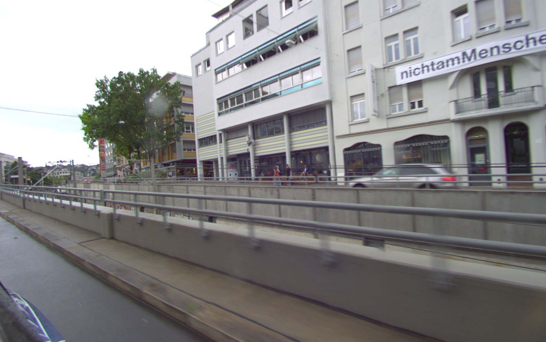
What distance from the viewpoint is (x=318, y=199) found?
12435mm

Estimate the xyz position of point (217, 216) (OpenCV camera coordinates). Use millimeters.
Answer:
(-3236, 2554, 17161)

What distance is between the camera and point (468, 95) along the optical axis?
18104mm

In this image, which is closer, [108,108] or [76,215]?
[76,215]

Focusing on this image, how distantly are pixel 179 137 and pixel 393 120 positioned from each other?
36.4 m

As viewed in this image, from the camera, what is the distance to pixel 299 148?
27030mm

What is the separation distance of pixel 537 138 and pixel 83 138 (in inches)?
2474

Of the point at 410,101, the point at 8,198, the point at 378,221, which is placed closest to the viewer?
the point at 378,221

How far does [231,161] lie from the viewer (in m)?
39.3

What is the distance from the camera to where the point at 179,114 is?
52.8 m

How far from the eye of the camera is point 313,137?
25840 millimetres

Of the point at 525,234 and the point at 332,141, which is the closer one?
the point at 525,234

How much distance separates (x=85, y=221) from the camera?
7402 millimetres

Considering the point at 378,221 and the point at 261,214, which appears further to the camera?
the point at 261,214

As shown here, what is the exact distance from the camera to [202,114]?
3914 centimetres

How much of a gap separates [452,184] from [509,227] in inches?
124

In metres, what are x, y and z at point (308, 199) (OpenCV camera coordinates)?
(1.53, 1.18, 12.77)

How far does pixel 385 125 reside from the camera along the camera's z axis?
69.4 ft

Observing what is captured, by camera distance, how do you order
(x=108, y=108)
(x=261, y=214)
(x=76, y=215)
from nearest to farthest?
(x=76, y=215) < (x=261, y=214) < (x=108, y=108)

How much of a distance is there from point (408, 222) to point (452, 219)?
132 centimetres

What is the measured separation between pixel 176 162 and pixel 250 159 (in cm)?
2768

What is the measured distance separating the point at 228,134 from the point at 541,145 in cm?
2701

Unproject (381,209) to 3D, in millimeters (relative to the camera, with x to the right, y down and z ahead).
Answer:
(3903, 1340, 10695)
